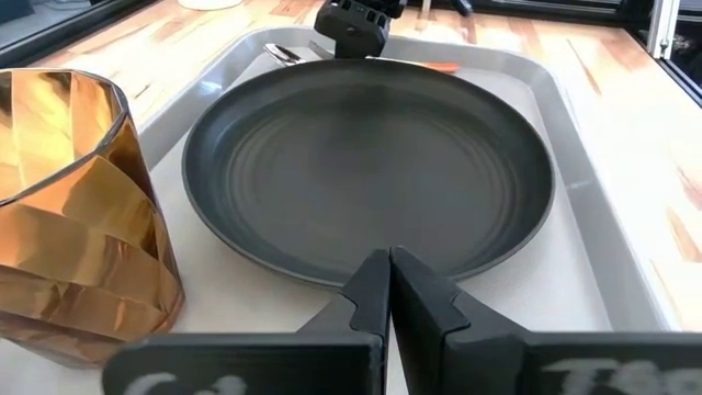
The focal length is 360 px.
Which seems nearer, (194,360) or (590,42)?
(194,360)

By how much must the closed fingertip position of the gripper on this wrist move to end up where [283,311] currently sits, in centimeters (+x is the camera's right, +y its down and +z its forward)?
(-4.9, 4.1, 8.7)

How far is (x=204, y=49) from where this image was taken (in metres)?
0.430

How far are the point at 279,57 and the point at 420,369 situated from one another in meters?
0.406

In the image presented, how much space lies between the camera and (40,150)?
0.153 meters

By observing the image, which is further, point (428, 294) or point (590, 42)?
point (590, 42)

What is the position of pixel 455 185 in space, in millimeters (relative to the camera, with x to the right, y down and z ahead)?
(75, -12, 262)

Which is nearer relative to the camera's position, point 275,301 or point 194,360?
point 194,360

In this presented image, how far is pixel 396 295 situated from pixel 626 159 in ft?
1.048

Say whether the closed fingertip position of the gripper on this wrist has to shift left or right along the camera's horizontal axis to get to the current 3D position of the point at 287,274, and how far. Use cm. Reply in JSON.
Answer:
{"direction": "left", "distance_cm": 4.2}

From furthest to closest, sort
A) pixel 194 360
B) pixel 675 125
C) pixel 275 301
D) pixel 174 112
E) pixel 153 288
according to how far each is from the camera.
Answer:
pixel 675 125
pixel 174 112
pixel 275 301
pixel 153 288
pixel 194 360

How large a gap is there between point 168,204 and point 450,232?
195mm

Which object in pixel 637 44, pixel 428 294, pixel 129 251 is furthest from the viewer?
pixel 637 44

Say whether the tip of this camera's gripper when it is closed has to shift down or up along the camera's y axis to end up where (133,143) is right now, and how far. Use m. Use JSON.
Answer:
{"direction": "up", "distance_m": 0.041}

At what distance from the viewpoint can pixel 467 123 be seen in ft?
0.986

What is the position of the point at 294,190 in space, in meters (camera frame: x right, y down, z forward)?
(-0.043, -0.008, 0.254)

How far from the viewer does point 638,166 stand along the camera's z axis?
30.0cm

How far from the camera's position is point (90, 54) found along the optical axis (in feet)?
1.342

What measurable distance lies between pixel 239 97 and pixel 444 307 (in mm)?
267

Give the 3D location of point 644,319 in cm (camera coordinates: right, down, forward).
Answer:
(15.2, 6.2, 18.4)

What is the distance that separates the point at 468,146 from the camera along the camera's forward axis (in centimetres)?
28.9

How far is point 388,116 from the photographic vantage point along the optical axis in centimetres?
31.8

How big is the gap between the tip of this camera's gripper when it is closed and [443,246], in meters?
0.123

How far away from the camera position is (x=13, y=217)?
9.7 centimetres

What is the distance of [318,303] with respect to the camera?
20.1 cm

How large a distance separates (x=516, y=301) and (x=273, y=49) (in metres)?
0.372

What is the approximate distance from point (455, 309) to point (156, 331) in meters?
0.169
